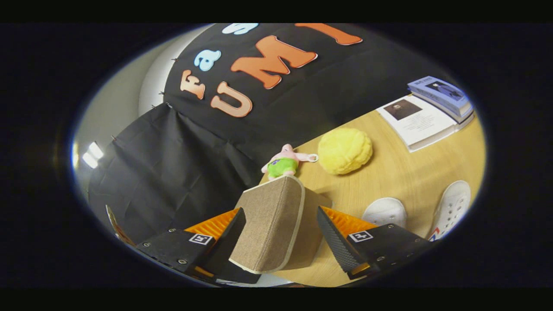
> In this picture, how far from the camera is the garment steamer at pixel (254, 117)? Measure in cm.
Not in this picture
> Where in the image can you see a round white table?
No round white table visible
> Can you tell me whether the yellow plush ball or pixel (379, 192) is closer to the camera?
Pixel (379, 192)
> What's the camera's distance to pixel (213, 136)? Measure in cm.
About 101.3 cm
> What distance separates pixel (347, 72) from the camera? Measure in cm.
About 44.8 cm
